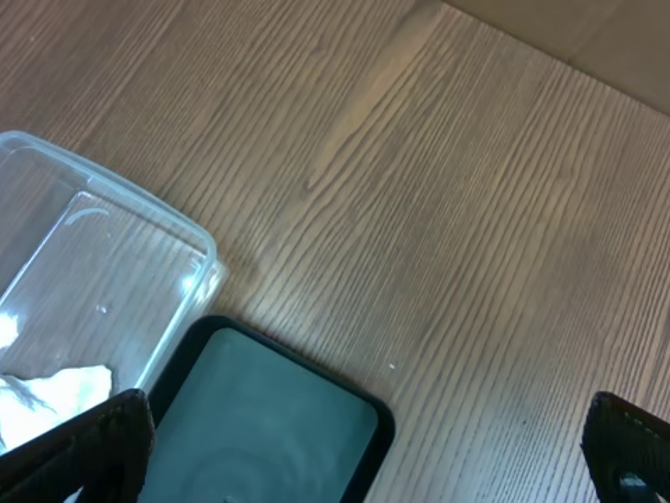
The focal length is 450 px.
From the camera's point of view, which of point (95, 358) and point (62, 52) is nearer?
point (95, 358)

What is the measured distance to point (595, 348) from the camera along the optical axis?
41.0 cm

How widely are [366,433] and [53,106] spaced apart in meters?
0.428

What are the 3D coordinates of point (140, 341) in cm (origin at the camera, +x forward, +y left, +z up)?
(41.1, 17.1, -7.9)

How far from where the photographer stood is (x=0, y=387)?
0.397m

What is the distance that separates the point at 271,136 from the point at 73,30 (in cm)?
23.2

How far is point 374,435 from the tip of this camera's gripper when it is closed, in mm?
325

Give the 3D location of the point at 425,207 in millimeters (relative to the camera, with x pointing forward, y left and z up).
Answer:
(437, -88, 43)

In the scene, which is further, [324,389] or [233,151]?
[233,151]

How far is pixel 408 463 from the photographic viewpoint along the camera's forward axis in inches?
15.39

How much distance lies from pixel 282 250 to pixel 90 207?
0.600 feet

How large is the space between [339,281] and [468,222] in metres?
0.137

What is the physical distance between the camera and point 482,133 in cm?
45.2

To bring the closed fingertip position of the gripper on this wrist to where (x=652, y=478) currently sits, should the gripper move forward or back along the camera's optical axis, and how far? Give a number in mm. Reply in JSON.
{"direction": "back", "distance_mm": 24}

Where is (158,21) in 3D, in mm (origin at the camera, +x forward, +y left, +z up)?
(475, 181, 236)

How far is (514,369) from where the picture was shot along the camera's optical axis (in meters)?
0.406

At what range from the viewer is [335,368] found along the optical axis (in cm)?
40.7

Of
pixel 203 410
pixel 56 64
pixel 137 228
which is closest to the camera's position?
pixel 203 410

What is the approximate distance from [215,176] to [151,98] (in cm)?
10.5

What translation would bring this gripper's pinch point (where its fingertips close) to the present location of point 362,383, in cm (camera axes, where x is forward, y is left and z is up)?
(30.9, -1.8, -8.3)

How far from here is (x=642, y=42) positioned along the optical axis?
0.403 m

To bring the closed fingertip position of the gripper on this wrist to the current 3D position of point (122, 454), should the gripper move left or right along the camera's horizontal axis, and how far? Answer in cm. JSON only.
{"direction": "left", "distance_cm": 4.6}

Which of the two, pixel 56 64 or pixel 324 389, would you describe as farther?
pixel 56 64

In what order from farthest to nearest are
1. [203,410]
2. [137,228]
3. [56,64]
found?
[56,64]
[137,228]
[203,410]

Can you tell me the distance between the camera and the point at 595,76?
1.527ft

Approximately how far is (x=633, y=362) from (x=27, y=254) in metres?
0.566

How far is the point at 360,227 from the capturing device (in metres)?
0.433
